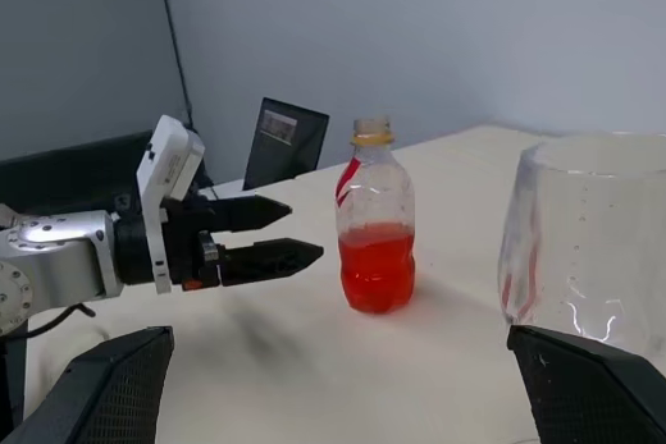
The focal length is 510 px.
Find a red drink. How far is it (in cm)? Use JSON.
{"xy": [377, 251], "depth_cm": 39.6}
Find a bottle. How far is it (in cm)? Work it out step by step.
Location: (374, 191)
Edge pixels: (375, 119), (375, 312)
Size in pixels = 312 - 119 = 193 px
Physical size ≈ 15.4 cm
Distance = focal length · physical size / size in pixels = 510 · 15.4 / 193 = 40.7 cm
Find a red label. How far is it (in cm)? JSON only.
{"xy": [354, 165], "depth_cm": 38.3}
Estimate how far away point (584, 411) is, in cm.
7.8
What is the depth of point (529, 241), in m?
0.183
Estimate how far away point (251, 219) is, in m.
0.402
